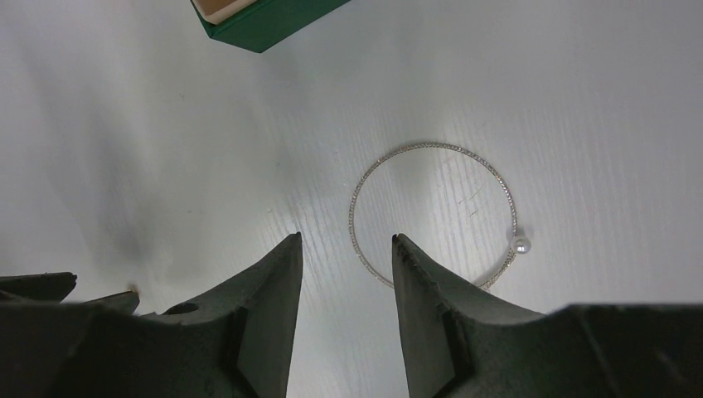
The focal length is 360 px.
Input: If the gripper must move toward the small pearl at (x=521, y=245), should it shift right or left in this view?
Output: right
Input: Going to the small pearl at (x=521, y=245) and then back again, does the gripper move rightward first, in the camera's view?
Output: yes
